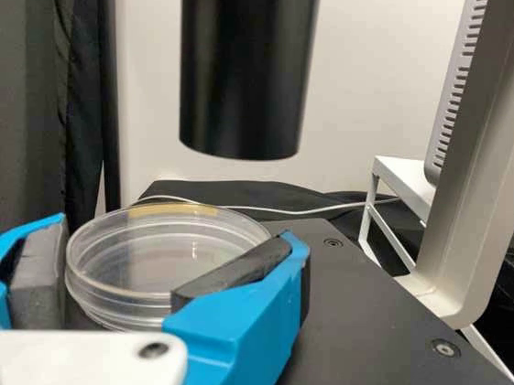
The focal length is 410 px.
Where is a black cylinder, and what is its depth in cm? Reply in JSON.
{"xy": [247, 34], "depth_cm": 11.6}
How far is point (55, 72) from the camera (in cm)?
71.4
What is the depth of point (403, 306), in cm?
19.6
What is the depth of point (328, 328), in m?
0.17
